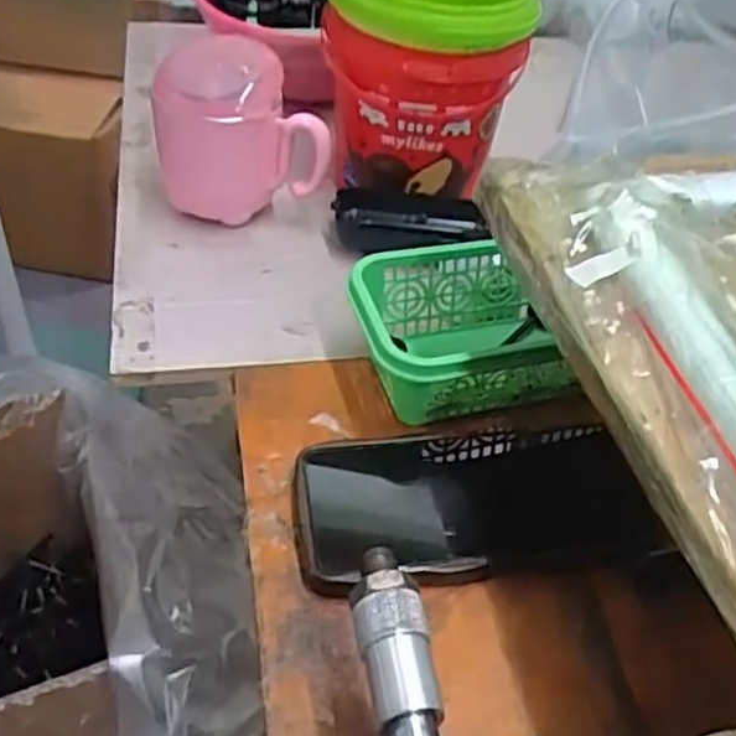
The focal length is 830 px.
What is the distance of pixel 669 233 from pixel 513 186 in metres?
0.076

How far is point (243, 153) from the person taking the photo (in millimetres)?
523

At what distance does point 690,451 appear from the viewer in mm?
246

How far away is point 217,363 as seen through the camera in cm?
45.9

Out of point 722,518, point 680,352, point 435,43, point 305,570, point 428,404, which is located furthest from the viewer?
point 435,43

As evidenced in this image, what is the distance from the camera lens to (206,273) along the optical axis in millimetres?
521

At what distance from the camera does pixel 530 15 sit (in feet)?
1.632

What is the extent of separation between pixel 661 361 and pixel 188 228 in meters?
0.365

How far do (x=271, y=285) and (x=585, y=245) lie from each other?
0.249 meters

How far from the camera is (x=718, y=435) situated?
24.4 centimetres

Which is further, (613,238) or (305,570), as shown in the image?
(305,570)

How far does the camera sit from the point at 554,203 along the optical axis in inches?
13.74

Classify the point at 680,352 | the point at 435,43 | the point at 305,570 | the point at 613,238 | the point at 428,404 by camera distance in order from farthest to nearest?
the point at 435,43
the point at 428,404
the point at 305,570
the point at 613,238
the point at 680,352

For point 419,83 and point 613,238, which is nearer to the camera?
point 613,238

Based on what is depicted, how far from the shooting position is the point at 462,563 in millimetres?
360

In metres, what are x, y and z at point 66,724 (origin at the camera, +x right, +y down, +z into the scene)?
(-0.209, 0.248, 0.601)

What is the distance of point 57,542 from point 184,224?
0.462 metres

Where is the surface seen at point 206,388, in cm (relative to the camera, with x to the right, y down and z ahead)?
(-26.8, 3.3, 140.6)

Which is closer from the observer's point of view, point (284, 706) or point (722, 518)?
point (722, 518)

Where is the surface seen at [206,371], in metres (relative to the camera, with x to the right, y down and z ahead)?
(-0.088, 0.001, 0.461)

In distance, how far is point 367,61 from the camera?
0.503 metres

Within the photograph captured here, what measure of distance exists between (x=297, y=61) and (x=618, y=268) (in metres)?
0.407

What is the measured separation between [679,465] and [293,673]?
0.179m
